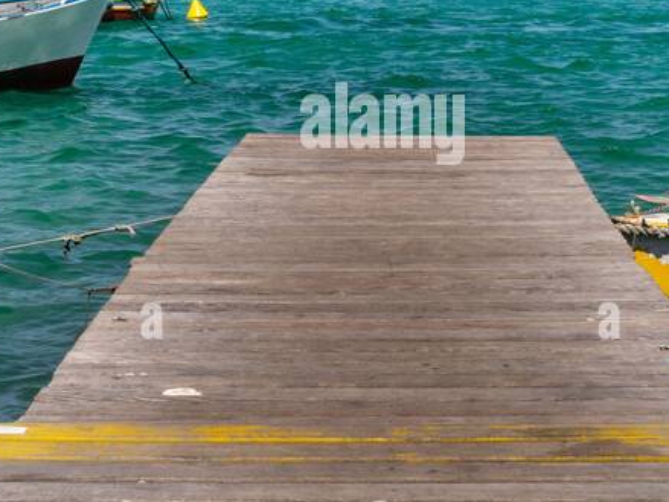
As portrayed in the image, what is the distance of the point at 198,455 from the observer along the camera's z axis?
6.47 metres

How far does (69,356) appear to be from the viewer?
25.9 ft

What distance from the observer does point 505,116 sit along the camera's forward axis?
28.1 m

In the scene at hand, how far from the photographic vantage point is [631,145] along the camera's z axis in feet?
79.5

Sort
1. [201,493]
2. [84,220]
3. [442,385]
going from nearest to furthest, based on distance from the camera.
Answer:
[201,493], [442,385], [84,220]

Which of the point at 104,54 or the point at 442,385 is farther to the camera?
the point at 104,54

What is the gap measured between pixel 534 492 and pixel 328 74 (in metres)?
30.9

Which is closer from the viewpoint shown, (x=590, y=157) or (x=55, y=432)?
(x=55, y=432)

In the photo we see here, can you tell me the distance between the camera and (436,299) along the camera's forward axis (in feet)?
30.5

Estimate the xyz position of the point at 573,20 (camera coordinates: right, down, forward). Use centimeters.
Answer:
(854, -822, 5566)

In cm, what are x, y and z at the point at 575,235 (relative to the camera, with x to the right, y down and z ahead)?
(174, -11, 1131)

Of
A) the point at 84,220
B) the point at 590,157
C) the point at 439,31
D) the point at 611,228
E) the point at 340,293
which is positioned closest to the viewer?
the point at 340,293

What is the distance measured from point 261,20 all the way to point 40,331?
4331 centimetres

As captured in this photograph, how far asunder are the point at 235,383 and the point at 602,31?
44.9 meters

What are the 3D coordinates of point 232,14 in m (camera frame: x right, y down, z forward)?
(-3.90, -9.05, 60.08)

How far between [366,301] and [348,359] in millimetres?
1316

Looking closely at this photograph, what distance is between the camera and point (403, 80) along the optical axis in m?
35.3

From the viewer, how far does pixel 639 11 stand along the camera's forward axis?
61.8 meters

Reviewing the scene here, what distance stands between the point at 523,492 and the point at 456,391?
1449 millimetres

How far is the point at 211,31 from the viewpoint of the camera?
51269mm

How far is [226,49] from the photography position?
44.1 meters

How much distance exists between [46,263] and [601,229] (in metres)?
6.41

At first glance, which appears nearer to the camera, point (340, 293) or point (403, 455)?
point (403, 455)
